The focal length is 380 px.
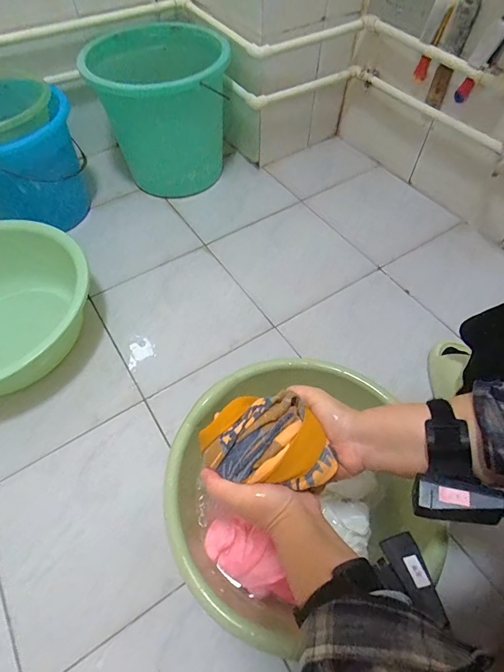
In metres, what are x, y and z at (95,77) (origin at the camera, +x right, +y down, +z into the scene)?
(-0.359, -0.594, 0.867)

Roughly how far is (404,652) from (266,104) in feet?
3.601

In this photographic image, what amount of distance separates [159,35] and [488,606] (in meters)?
1.439

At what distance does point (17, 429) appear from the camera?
70.3 centimetres

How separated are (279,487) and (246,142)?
1.098 metres

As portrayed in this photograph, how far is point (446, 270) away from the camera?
3.272 feet

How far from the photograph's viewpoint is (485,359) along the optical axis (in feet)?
2.036

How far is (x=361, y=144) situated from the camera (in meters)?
1.249

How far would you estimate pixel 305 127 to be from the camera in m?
1.161

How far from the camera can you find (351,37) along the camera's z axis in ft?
3.333

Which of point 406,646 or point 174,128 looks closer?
point 406,646

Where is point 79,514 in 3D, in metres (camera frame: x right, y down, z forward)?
(-0.282, 0.291, 0.616)

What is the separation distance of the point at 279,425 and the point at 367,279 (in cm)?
62.0

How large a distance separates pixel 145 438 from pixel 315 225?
2.216ft

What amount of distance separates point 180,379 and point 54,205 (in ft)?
1.874

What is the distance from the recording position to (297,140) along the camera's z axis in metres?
1.191

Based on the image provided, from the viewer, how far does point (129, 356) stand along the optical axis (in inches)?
30.70

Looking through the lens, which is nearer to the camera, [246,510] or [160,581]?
[246,510]

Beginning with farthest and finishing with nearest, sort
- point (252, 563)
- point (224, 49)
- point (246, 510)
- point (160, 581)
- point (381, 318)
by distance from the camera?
point (224, 49)
point (381, 318)
point (160, 581)
point (252, 563)
point (246, 510)

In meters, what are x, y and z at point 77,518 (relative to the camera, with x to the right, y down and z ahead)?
(-0.283, 0.296, 0.612)

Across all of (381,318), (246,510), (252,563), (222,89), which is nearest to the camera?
(246,510)

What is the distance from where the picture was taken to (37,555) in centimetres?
58.6

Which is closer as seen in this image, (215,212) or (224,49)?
(224,49)
